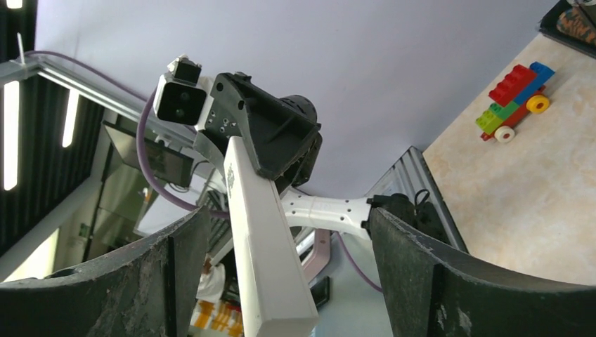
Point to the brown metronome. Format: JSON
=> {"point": null}
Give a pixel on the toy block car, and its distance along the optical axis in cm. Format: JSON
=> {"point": [513, 102], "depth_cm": 50}
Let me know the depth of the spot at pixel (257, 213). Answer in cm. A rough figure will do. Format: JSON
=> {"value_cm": 16}
